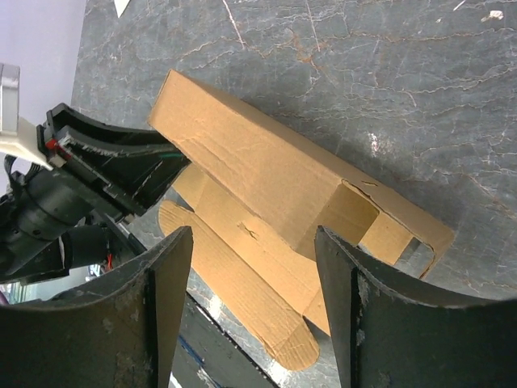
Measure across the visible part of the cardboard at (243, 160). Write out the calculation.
Physical size ≈ 22.8 cm
Opposite edges: (153, 106), (399, 254)
Size in the image = √((399 − 153)² + (254 − 106)²) = 287 px
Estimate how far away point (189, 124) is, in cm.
23.8
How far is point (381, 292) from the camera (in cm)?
7.4
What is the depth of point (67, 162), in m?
0.247
